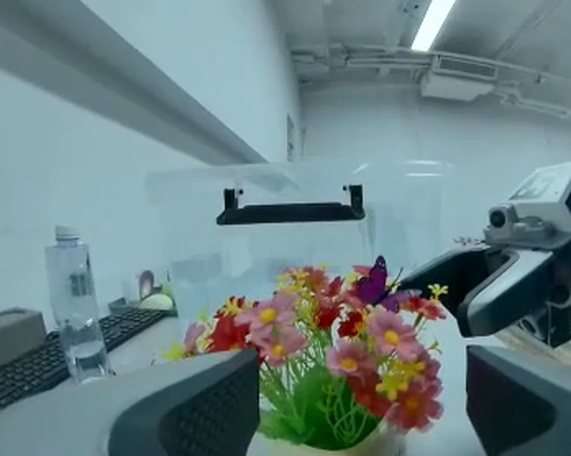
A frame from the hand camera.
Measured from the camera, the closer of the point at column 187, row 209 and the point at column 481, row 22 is the point at column 187, row 209.
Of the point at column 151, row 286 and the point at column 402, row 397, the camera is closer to the point at column 402, row 397.
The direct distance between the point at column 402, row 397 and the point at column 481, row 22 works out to 3.53 meters.
